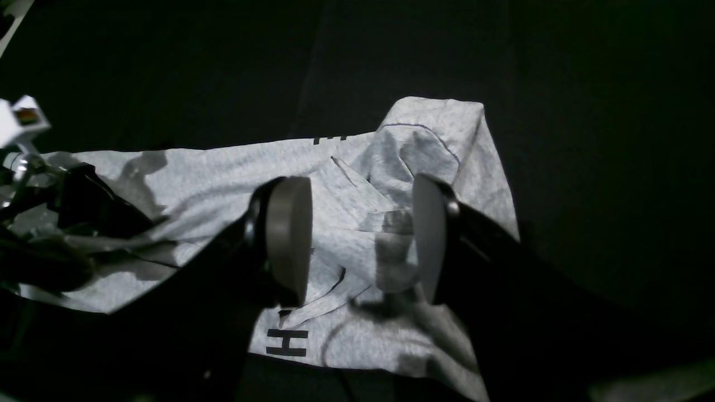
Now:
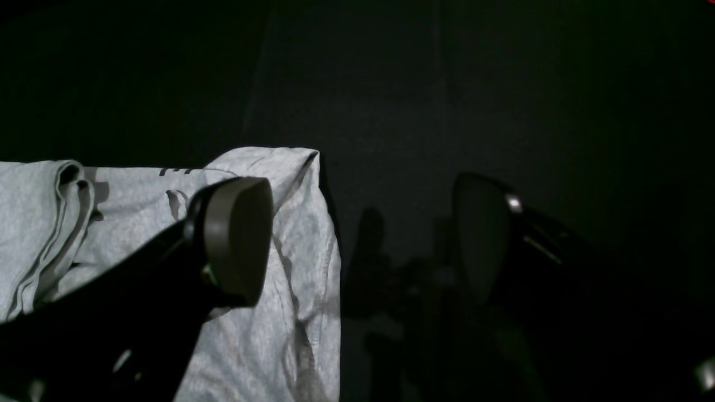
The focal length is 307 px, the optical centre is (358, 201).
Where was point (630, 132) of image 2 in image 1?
out of view
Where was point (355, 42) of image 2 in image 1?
[417, 15]
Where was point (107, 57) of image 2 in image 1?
[178, 39]
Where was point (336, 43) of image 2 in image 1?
[397, 17]
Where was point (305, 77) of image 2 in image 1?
[364, 53]
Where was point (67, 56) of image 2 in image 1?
[144, 40]
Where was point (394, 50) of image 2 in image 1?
[459, 22]
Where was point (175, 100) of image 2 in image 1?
[238, 78]
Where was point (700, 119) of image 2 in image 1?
out of view
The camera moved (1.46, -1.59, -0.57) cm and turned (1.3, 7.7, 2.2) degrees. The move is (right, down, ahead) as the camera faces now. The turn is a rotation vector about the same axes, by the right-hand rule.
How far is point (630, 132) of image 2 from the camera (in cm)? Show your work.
Match in image 1: out of view, so can't triangulate
Depth by eye ~ 30.1 cm
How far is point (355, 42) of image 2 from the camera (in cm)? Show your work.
Match in image 1: (417, 15)
Lens distortion: small
Corrected for the turn = (417, 15) rotated by (-1.3, -7.7, -2.2) degrees = (368, 26)
Shift in y = 26 - 42 = -16 px
Pixels from centre = 26 - 201 = -175 px
Depth = (focal length * move down - pixels from centre * move ahead) / shift = (307 * (-1.59) - (-175) * (-0.57)) / (-16) = (-488.13 - 99.75) / (-16) = -587.88 / (-16) = 36.7 cm
